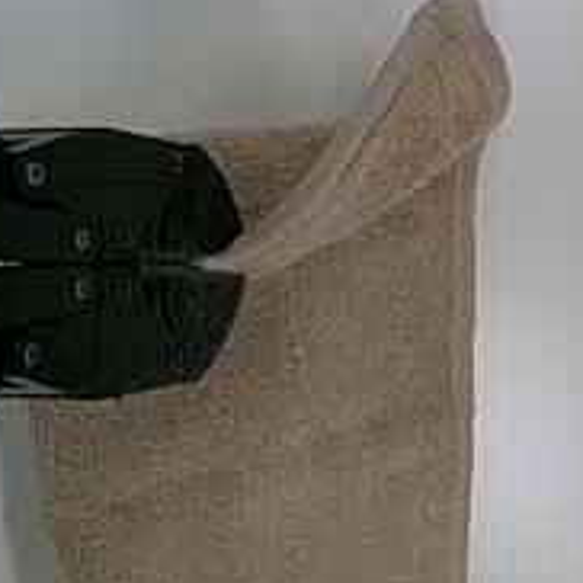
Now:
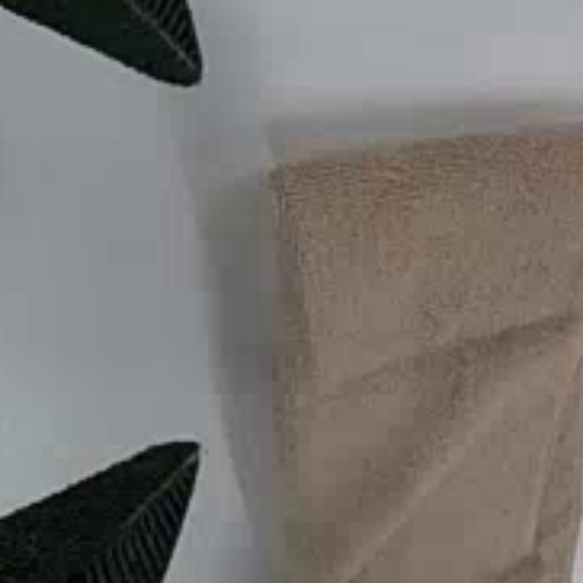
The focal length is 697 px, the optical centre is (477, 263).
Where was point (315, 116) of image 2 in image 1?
out of view
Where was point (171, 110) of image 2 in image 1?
out of view
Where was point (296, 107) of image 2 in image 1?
out of view
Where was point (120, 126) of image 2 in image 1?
out of view
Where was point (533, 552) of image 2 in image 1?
out of view
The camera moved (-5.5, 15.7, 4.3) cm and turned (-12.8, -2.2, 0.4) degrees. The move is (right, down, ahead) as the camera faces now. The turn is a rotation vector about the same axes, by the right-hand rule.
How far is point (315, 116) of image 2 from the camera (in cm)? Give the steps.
Same point in image 1: out of view, so can't triangulate
Depth by eye ~ 25.7 cm
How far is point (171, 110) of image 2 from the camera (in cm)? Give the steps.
Same point in image 1: out of view, so can't triangulate
Depth by eye ~ 23.0 cm
